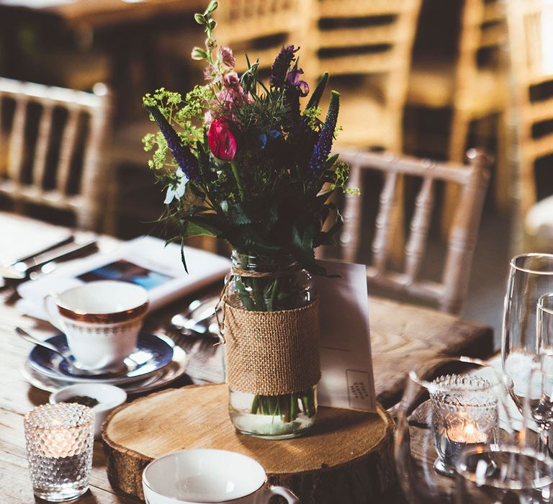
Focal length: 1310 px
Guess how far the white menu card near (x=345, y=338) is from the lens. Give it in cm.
That's 126.2cm.
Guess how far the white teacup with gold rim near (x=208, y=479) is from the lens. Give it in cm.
That's 107.9cm.
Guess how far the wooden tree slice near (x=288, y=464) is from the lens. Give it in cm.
That's 116.3cm.
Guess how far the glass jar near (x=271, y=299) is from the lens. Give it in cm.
That's 118.7cm.
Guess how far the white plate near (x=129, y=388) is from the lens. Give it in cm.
That's 135.7cm.
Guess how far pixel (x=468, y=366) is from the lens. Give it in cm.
That's 111.7cm.
